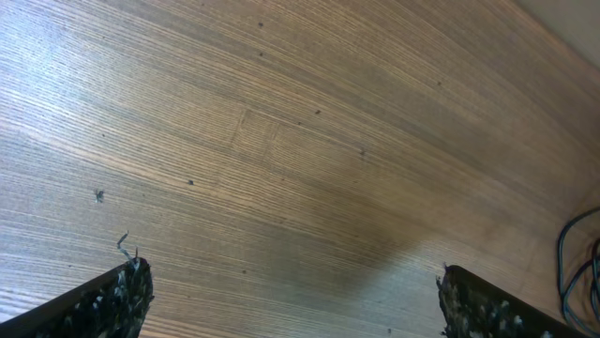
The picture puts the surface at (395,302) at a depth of 38.3 centimetres.
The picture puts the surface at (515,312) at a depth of 6.6 centimetres.
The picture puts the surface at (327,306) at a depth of 35.2 centimetres.
